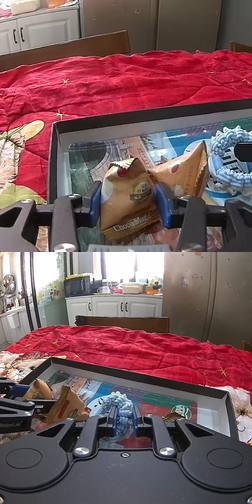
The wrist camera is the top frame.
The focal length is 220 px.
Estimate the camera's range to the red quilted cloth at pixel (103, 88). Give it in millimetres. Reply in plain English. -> Estimated at 334 mm.
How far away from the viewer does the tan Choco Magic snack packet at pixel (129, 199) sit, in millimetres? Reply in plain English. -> About 131 mm.
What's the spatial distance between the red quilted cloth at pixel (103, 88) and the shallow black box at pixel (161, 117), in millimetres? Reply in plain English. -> Estimated: 135 mm.
